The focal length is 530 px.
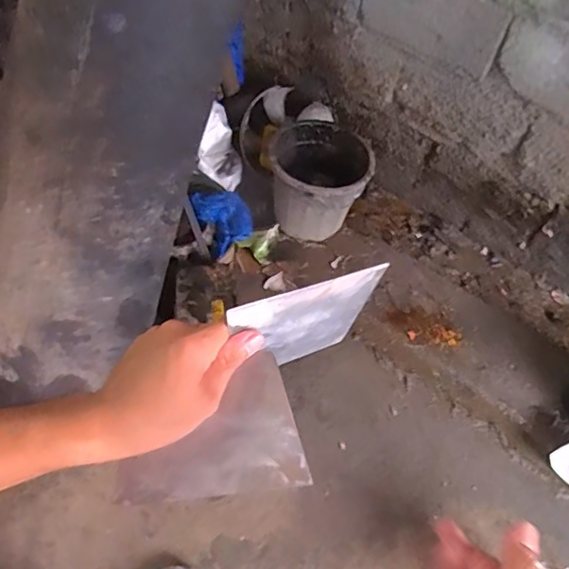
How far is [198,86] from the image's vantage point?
938 millimetres

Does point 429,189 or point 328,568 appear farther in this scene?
point 429,189

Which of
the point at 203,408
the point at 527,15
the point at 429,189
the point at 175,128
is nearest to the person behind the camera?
the point at 203,408

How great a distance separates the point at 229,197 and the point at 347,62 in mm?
524

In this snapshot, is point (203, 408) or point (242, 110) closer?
point (203, 408)

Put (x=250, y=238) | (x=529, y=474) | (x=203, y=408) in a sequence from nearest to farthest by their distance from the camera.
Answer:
(x=203, y=408), (x=529, y=474), (x=250, y=238)

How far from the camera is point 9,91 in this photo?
1.013 metres

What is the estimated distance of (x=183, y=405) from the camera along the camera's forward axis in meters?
0.362

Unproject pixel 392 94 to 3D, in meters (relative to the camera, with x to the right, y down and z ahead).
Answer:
(0.313, -0.549, 1.535)

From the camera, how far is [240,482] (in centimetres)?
37.3

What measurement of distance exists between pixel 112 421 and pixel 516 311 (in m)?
1.486

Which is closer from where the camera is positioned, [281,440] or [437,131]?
[281,440]

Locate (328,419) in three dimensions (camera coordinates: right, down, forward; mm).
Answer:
(116, 355, 1398)

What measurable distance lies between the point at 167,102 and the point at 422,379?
38.32 inches

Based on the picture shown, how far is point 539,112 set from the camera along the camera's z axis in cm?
131.4

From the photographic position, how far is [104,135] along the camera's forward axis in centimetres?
95.6

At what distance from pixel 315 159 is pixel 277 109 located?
0.206 metres

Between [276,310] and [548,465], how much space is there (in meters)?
1.234

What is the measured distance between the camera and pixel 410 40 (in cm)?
139.4

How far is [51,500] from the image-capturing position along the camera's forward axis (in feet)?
4.120

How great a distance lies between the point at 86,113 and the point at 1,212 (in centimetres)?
29.9

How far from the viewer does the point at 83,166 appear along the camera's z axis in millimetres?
971

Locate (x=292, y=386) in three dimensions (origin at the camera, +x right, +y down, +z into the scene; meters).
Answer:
(0.022, 0.272, 1.420)
